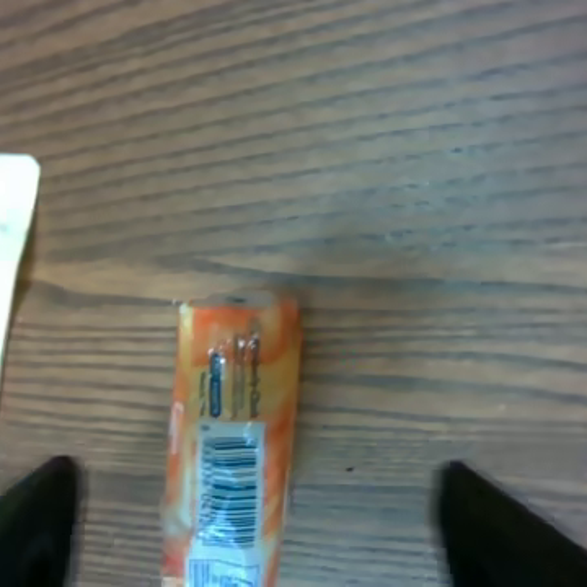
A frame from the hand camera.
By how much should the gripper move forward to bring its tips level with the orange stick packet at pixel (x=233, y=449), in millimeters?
21mm more.
